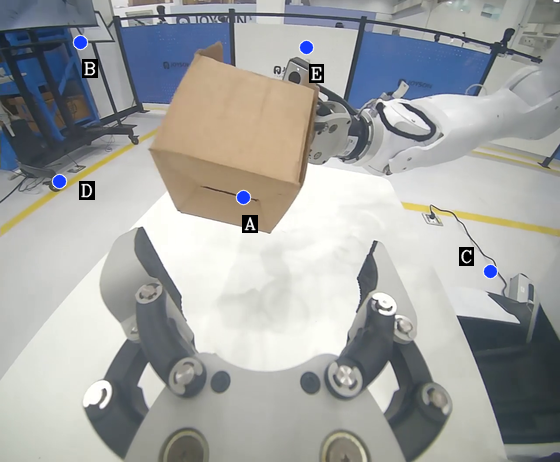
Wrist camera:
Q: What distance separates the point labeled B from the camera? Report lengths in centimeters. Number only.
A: 202
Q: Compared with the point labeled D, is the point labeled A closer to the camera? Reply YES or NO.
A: YES
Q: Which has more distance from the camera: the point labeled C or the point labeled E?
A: point labeled E
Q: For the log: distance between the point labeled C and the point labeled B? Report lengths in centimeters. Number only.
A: 422
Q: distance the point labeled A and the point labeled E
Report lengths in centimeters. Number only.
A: 307
